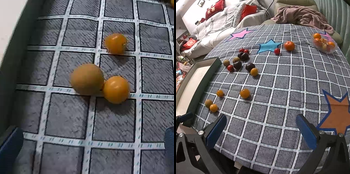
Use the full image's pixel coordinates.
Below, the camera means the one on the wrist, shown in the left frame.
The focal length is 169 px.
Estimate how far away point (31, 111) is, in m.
0.137
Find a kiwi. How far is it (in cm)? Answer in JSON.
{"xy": [87, 79], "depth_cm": 12.9}
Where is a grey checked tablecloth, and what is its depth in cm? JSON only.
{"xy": [118, 124], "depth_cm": 13.3}
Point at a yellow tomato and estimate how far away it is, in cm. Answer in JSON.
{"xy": [116, 89], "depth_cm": 12.9}
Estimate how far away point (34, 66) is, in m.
0.156
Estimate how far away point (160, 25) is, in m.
0.177
